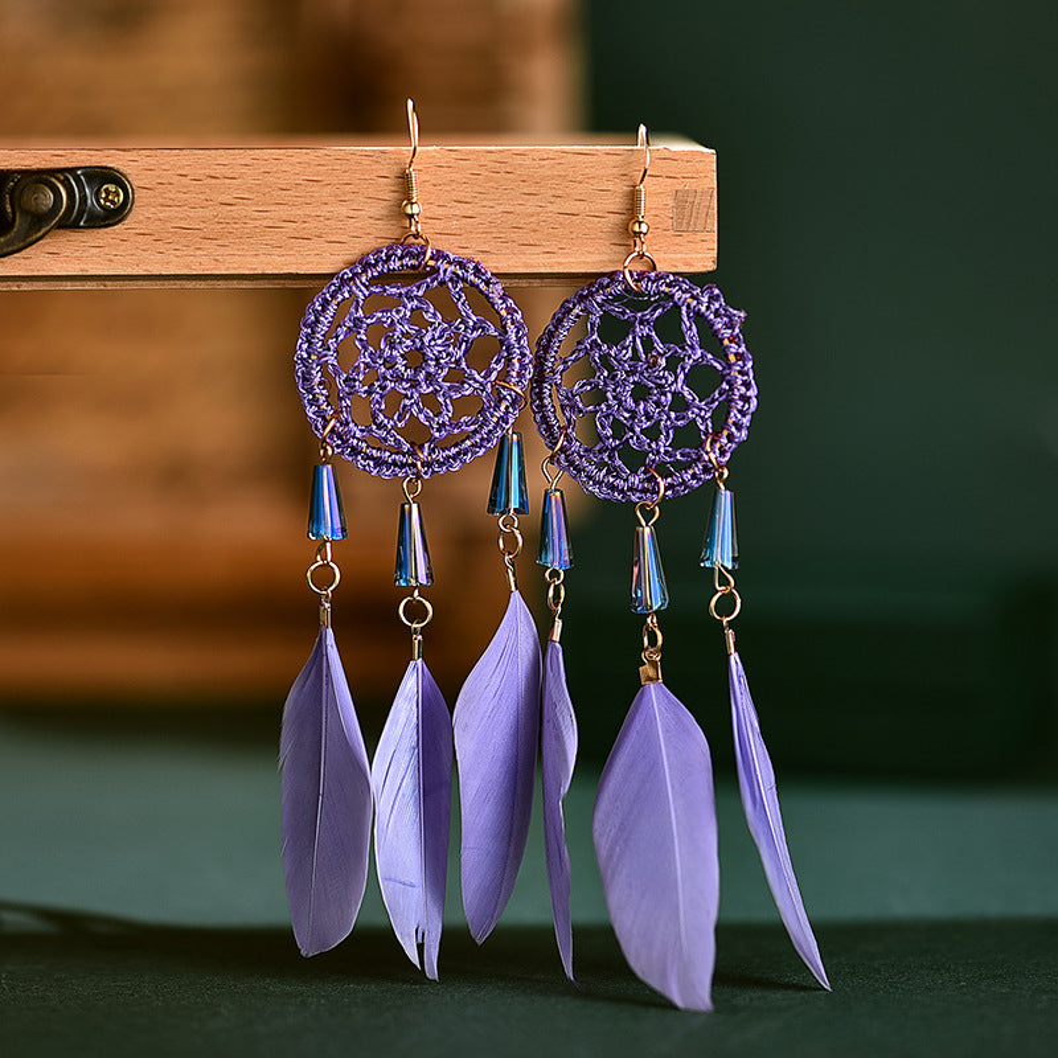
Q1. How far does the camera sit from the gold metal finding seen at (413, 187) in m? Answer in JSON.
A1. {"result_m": 0.296}

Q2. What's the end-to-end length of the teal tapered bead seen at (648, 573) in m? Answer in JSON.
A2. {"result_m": 0.012}

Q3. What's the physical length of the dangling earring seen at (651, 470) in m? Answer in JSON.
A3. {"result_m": 0.119}

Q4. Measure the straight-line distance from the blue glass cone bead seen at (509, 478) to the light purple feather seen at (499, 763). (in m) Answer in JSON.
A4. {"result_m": 0.040}

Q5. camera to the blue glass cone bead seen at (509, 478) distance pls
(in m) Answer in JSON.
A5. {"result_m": 0.303}

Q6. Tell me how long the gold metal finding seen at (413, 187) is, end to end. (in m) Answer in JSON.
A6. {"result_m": 0.022}

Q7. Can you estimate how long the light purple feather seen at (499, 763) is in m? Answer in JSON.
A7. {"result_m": 0.049}

